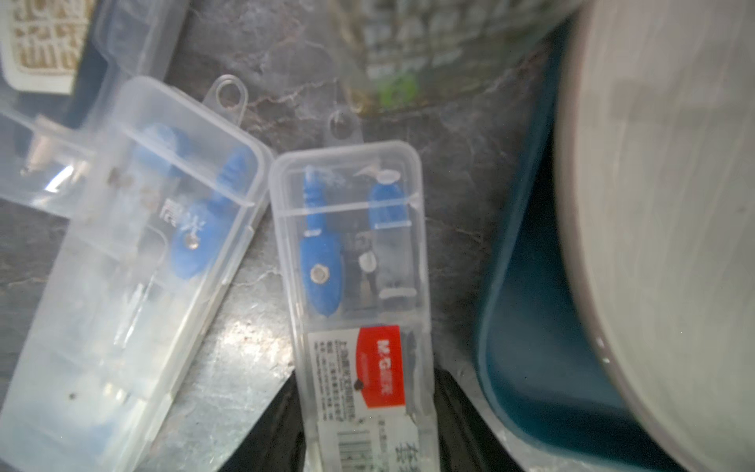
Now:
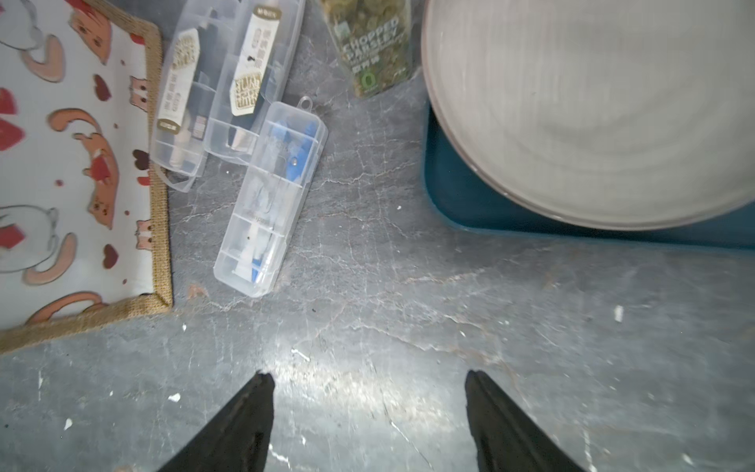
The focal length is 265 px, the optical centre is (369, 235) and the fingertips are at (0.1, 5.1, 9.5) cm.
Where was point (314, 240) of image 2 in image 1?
[235, 378]
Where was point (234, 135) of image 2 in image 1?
[28, 146]
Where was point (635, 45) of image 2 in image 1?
out of view
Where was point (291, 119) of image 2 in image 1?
[189, 128]
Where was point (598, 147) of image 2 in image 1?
out of view
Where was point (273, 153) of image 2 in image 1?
[135, 219]
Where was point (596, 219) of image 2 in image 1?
out of view
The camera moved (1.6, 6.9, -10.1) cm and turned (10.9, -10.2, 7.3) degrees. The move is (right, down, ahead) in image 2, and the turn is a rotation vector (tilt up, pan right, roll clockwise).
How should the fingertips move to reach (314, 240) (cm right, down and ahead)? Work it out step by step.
In image 1: (235, 378)
Lens distortion: small
With the camera's turn undone = (235, 378) rotated by (-10.9, 10.2, -7.3) degrees = (299, 453)
Parallax in y = 453 − 240 = 213 px
Pixels from centre = 453 − 235 = 218 px
Depth = (focal length × move down − pixels from centre × move ahead) / parallax = (265 × 6.9 − 218 × (-10.1)) / 213 = (1828.5 − (-2201.8)) / 213 = 4030.3 / 213 = 18.9 cm
Right of the camera = (x − centre x) × depth / focal length = (314 − 369) × 18.9 / 265 = -3.9 cm
Down from the camera = (y − centre y) × depth / focal length = (240 − 235) × 18.9 / 265 = 0.4 cm
Offset = (right, down, depth) − fingertips = (-3.9, 0.4, 18.9) − (0.1, 5.1, 9.5) = (-4.0, -4.7, 9.4) cm
Would closing now pinch that exact spot? no
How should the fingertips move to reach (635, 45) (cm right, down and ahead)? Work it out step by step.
In image 1: out of view, so can't triangulate
Depth ≈ 14.6 cm
Right of the camera ≈ 14.7 cm
Down from the camera ≈ -9.8 cm
Offset = (right, down, depth) − fingertips = (14.7, -9.8, 14.6) − (0.1, 5.1, 9.5) = (14.6, -14.9, 5.1) cm
Would closing now pinch that exact spot? no
